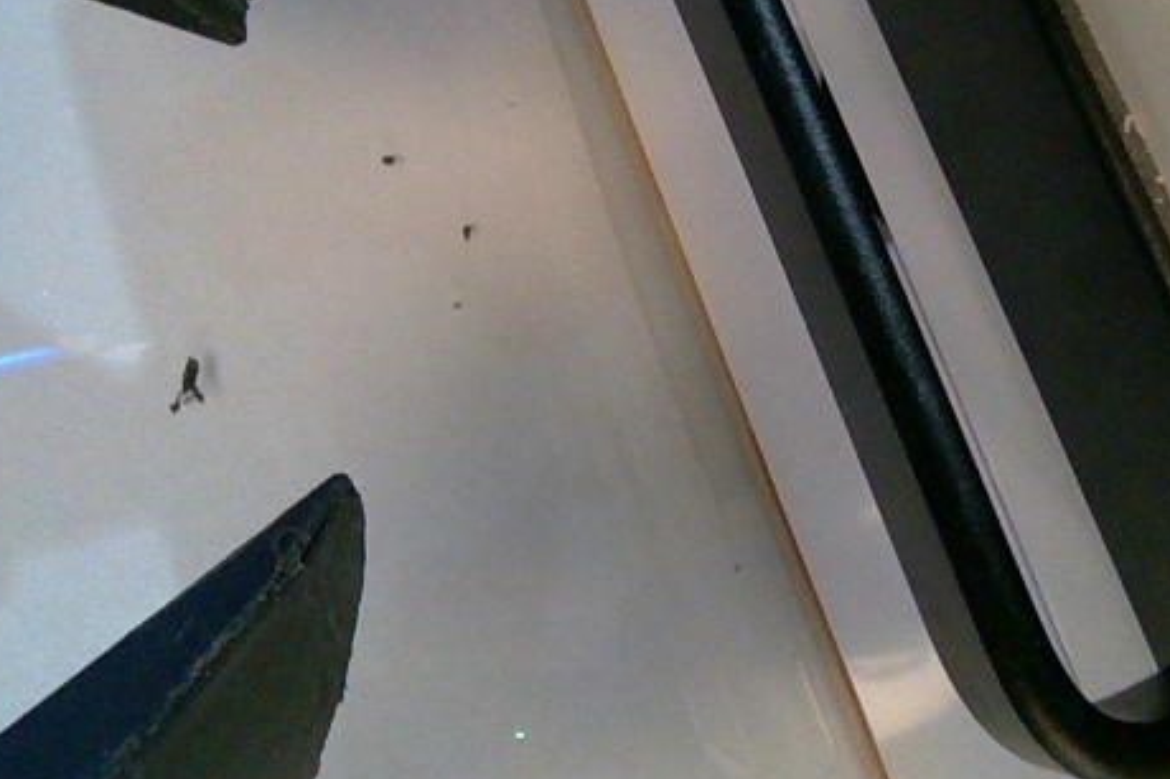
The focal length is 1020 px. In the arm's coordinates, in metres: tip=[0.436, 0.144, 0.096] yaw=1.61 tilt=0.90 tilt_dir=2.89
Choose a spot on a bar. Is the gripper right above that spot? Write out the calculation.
Bar: at (848, 227)
Where the gripper would land: (490, 575)
Error right in the picture ≈ 0.005 m
Error up in the picture ≈ 0.028 m
Picture right, in the arm's axes = (cos(yaw), sin(yaw)) = (cos(1.61), sin(1.61)) = (-0.039, 0.999)
Picture up, in the arm's axes = (-sin(yaw), cos(yaw)) = (-0.999, -0.039)
Move = error right * picture right + error up * picture up = 0.005 * (-0.039, 0.999) + 0.028 * (-0.999, -0.039) = (-0.028, 0.004) m
New position = tip + move = (0.436, 0.144) + (-0.028, 0.004) = (0.408, 0.148) m
Distance to move = sqrt((-0.028)^2 + 0.004^2) = 0.028 m
Lined up (within 0.02 m)? 0.028 >= 0.02, so no
